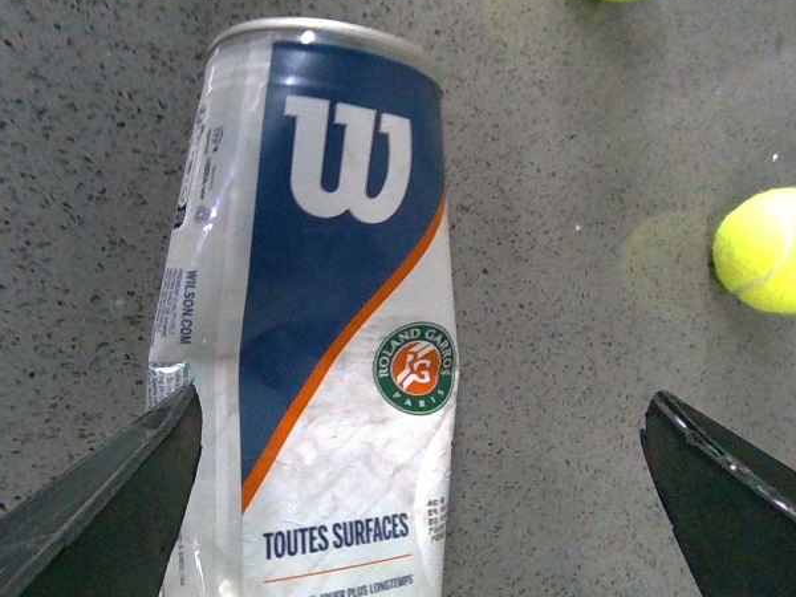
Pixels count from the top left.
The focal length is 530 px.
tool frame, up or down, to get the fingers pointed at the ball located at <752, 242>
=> down
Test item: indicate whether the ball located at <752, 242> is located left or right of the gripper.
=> right
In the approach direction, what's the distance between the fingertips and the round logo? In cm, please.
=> 4.2
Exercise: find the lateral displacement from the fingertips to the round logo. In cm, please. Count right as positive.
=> 0.5
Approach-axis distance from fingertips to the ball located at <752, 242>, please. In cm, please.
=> 17.5
